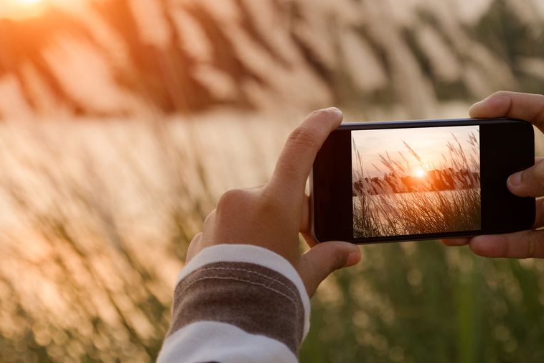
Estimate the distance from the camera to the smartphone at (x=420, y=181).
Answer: Approx. 68.7 cm
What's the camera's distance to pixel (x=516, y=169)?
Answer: Approx. 70.1 cm
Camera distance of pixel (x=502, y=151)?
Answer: Approx. 70.3 cm
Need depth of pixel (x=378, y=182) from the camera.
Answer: Approx. 67.9 cm
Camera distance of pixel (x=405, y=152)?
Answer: Approx. 68.7 cm
